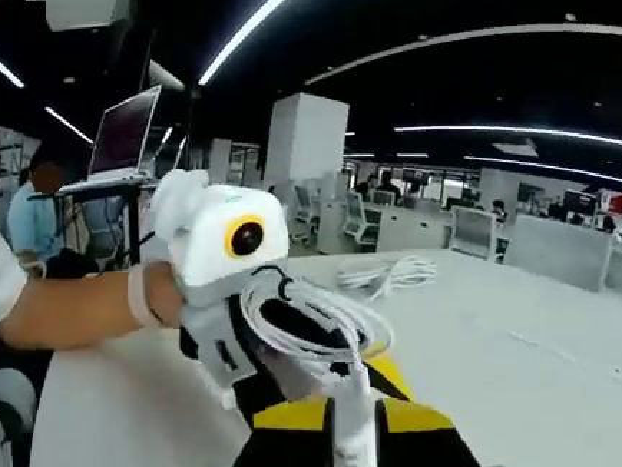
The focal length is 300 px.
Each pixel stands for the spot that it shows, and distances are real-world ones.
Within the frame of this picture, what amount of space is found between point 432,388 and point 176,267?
246 millimetres

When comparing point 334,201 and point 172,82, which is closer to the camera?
point 172,82

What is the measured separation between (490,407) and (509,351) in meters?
0.142

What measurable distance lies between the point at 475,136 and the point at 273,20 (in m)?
3.605

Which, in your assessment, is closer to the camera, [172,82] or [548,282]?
[548,282]

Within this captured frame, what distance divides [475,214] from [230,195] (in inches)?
101.75

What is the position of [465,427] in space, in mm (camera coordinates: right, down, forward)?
(122, 158, 185)

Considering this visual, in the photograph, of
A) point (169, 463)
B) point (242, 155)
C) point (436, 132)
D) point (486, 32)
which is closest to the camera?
point (169, 463)

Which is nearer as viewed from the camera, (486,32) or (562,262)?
(562,262)

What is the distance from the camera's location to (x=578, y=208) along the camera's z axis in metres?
3.303

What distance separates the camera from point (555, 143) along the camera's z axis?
3.668 metres

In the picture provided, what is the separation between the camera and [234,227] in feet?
0.578

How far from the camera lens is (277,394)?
0.458 ft

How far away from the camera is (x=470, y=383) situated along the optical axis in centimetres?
25.0

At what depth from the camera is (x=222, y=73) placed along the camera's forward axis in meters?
4.484

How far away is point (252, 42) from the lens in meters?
3.476

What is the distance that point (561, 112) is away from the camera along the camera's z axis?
285.1 centimetres

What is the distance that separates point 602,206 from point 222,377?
18.700ft

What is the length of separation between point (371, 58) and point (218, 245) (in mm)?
4050

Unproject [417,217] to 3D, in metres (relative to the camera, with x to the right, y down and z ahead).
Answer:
(1.084, -0.184, 2.965)

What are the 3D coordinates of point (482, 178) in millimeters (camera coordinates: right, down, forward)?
(2819, -1008, 4445)

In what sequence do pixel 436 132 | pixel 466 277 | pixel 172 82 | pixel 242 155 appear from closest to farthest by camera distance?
1. pixel 466 277
2. pixel 172 82
3. pixel 436 132
4. pixel 242 155

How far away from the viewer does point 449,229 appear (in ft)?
8.482
